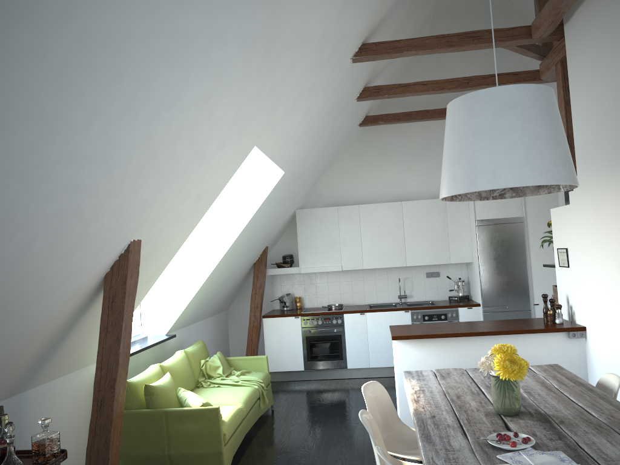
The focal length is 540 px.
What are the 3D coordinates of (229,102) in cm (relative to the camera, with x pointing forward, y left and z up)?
(325, 49, 79)

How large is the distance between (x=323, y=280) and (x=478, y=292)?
2.23 metres

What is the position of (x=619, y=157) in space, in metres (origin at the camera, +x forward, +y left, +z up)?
(3.83, -2.21, 0.53)

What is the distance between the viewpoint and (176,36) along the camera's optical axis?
233cm

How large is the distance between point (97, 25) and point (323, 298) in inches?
254

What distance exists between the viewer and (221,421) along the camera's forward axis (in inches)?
165

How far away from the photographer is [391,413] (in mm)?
3725

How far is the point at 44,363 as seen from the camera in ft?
11.2

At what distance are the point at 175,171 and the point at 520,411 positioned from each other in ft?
7.80

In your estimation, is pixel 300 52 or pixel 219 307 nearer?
pixel 300 52

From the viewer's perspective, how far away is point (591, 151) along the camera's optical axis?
431 centimetres

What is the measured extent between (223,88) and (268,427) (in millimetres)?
3626

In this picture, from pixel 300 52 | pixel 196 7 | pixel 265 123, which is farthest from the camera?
pixel 265 123

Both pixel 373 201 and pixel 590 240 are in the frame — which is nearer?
pixel 590 240

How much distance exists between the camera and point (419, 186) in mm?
7925

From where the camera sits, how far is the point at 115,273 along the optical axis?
332 cm

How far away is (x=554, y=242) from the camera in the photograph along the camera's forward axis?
5.34 meters

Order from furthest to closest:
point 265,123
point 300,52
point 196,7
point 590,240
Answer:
point 590,240 → point 265,123 → point 300,52 → point 196,7

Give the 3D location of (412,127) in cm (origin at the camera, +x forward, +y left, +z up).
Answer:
(797, -151, 156)

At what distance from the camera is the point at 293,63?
3774mm

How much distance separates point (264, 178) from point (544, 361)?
3.21 metres

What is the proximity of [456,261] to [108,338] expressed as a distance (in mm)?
5213

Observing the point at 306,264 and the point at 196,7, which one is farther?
the point at 306,264
